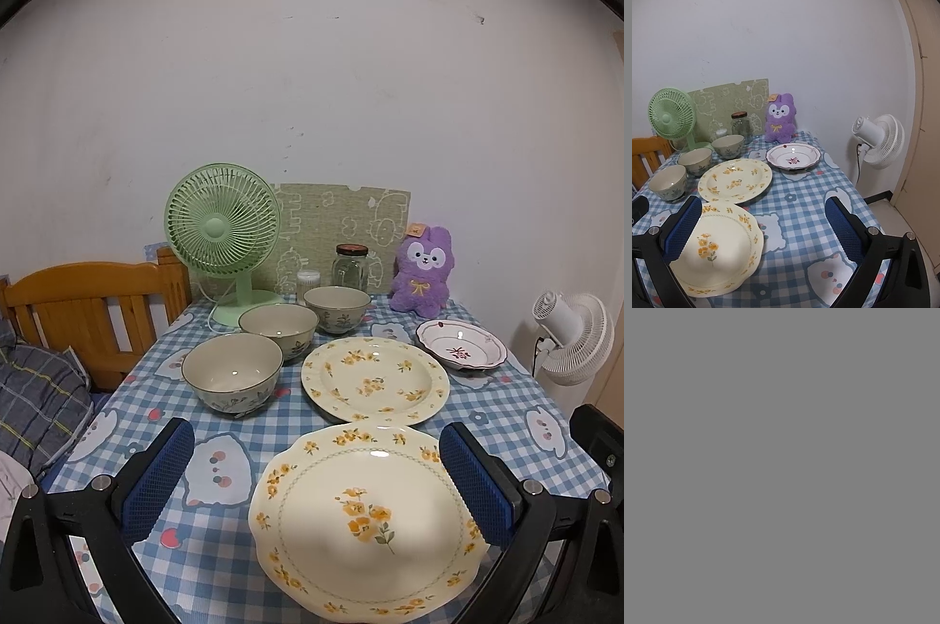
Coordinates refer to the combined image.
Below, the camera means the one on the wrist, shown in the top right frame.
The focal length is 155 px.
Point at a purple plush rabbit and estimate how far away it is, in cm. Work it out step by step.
Pixel: (780, 121)
Edges: (765, 118), (794, 118)
Apparent span = 794 - 765 = 29 px
Real span: about 12.6 cm
Distance = focal length * real span / apparent span = 155 * 12.6 / 29 = 67.3 cm
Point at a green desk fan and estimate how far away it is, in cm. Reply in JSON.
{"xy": [672, 114], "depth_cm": 47.9}
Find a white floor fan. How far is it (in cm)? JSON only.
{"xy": [877, 138], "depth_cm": 57.7}
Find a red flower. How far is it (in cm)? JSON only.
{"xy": [793, 162], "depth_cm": 49.7}
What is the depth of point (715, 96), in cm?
67.6
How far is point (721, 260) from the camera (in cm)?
22.0
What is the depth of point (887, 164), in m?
0.537
